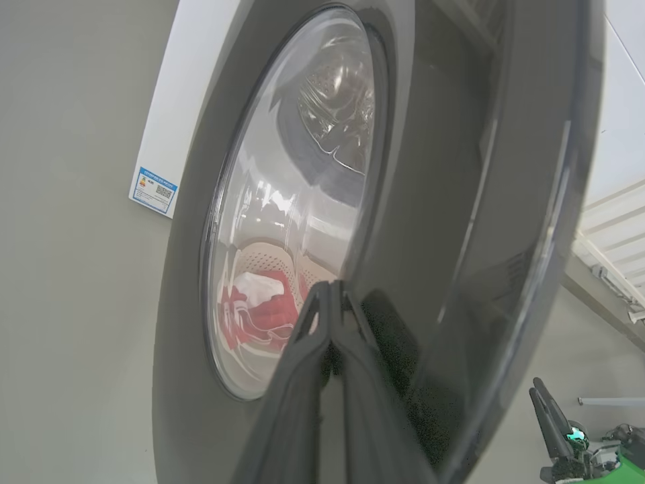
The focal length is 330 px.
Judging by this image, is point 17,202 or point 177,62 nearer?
point 177,62

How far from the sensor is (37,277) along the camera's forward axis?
55.7 cm

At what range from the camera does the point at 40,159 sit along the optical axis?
0.627 meters

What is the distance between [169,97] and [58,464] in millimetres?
566

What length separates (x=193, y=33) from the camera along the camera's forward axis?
0.378 m

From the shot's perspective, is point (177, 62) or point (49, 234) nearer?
point (177, 62)

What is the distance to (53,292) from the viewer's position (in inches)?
22.22

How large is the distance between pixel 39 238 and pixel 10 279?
0.084m

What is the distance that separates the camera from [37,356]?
20.40 inches

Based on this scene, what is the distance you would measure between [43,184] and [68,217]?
77 millimetres

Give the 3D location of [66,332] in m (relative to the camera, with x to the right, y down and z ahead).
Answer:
(-0.433, 0.154, 0.555)

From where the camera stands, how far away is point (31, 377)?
19.80 inches

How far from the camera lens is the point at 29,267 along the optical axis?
55.5cm

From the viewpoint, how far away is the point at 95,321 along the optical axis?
0.589 meters

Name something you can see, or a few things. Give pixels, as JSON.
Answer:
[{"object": "blue label", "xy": [155, 190]}]

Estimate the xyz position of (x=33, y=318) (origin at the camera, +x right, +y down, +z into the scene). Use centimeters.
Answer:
(-47.3, 12.5, 53.3)

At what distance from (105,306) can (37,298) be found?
3.98 inches
